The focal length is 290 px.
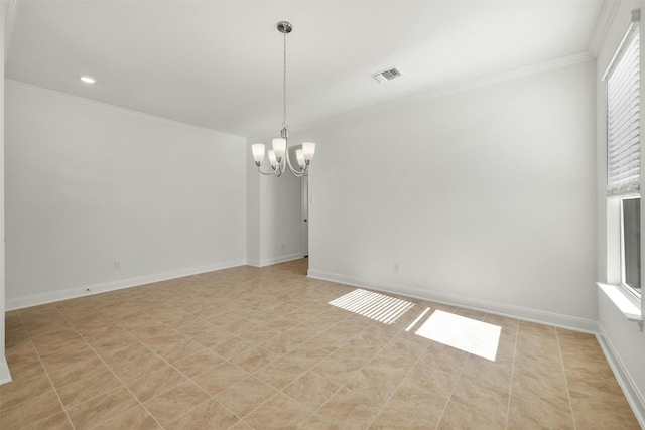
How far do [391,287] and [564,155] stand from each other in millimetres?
2533

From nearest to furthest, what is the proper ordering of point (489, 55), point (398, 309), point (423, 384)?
1. point (423, 384)
2. point (489, 55)
3. point (398, 309)

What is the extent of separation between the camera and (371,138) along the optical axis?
14.3 ft

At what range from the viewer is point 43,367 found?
228cm

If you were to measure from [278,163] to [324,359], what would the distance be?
1.80 meters

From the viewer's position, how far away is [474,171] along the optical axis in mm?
3447

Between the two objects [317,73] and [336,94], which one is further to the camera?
[336,94]

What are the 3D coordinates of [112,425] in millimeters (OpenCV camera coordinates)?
(-1202, 1205, 1652)

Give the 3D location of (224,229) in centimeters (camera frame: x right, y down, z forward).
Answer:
(-202, 29, 593)

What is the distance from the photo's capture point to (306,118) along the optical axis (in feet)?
16.2

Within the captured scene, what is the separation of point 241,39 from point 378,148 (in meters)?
2.37

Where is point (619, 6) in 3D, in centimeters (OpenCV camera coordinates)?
(213, -150, 208)

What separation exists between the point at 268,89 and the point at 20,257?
12.3 ft

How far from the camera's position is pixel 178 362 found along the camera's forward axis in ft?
7.67

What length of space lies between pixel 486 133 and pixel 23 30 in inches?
182

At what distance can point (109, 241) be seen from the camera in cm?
437

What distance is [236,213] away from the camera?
6.16m

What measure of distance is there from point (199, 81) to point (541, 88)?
3823mm

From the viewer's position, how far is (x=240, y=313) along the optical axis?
11.2 ft

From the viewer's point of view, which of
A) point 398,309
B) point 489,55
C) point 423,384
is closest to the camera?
point 423,384

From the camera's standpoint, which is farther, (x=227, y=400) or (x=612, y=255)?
(x=612, y=255)

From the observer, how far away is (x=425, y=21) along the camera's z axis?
2.38 m
